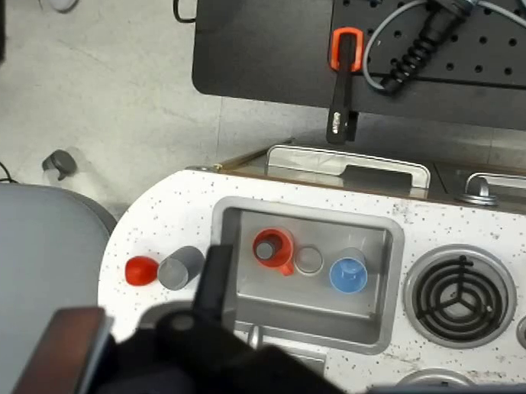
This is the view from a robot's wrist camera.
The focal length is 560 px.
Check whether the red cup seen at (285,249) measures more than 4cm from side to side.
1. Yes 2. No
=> 1
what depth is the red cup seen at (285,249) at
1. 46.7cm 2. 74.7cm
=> 2
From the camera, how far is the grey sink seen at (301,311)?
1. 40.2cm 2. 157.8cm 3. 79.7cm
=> 3
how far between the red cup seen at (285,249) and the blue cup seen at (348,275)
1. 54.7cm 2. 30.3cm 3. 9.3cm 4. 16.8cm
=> 3
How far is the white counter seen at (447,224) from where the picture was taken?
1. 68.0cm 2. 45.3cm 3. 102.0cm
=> 1
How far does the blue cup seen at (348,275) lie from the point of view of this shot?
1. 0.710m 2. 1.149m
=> 1
